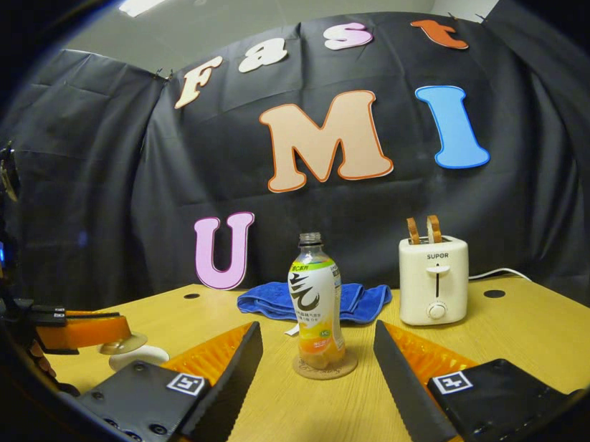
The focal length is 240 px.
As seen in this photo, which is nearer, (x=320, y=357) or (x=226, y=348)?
(x=226, y=348)

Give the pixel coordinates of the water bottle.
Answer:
[313,301]

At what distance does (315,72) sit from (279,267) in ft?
2.541

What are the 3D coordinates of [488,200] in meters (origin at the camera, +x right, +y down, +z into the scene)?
(0.526, -0.071, 0.469)

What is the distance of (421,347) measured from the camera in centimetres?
9.3

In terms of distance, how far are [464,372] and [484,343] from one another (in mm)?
317

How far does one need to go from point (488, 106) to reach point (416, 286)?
648 mm

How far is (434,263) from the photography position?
323mm

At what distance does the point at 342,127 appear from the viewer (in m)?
0.632

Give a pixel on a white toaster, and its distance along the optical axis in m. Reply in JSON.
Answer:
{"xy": [432, 280], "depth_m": 0.325}

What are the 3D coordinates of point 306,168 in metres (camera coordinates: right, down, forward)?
(0.033, -0.181, 0.686)

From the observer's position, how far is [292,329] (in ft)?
1.386

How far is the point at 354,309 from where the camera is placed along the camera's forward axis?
0.475 m

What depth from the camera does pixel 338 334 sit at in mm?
267

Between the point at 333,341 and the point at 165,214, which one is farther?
the point at 165,214

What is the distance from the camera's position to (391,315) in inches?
16.85

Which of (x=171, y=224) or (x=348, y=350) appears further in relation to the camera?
(x=171, y=224)

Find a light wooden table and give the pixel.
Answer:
(543, 337)

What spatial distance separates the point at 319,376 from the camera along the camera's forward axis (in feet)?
0.825

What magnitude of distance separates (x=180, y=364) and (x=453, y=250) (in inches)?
15.36
